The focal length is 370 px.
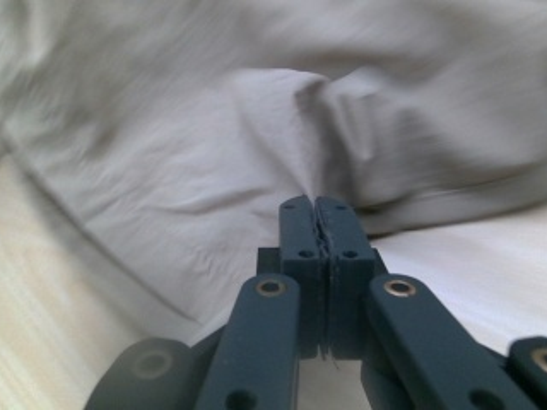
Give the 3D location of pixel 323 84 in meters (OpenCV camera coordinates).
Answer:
(0.023, -0.056, 0.171)

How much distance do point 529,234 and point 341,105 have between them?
88 millimetres

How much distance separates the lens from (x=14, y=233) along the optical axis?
20.9 cm

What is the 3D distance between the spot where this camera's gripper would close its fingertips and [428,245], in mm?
52

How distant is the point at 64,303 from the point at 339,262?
0.149 m

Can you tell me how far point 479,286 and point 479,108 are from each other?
0.235ft

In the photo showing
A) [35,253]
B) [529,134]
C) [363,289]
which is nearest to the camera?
[363,289]

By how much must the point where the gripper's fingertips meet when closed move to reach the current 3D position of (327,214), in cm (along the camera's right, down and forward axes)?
(0.3, -0.4, -1.4)

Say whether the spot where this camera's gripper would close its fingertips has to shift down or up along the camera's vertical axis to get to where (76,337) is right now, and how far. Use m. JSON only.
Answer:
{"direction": "down", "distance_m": 0.051}

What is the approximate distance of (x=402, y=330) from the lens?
0.190ft

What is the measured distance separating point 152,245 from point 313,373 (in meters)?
0.095

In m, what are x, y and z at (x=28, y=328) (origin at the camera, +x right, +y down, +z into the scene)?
(-0.111, 0.056, 0.169)

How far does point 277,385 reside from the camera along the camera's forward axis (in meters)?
0.047

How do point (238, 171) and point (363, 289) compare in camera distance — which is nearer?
point (363, 289)

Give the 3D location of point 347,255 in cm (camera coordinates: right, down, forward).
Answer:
(1.6, 1.1, 8.0)

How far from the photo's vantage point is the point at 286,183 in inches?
6.46

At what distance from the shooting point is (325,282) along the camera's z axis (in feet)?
0.263

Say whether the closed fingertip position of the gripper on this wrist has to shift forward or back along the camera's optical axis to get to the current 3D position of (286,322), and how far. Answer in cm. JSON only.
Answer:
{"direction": "back", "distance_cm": 5.3}

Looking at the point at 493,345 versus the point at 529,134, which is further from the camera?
the point at 529,134

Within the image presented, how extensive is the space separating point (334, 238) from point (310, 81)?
107 mm

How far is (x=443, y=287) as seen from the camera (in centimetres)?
11.8

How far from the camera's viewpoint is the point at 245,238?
162mm

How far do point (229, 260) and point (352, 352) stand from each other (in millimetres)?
86

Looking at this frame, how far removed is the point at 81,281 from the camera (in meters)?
0.177

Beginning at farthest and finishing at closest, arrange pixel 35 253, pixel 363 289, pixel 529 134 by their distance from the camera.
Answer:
pixel 35 253
pixel 529 134
pixel 363 289

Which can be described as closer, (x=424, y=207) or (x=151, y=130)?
(x=424, y=207)

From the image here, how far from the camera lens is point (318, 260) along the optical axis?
0.257 ft
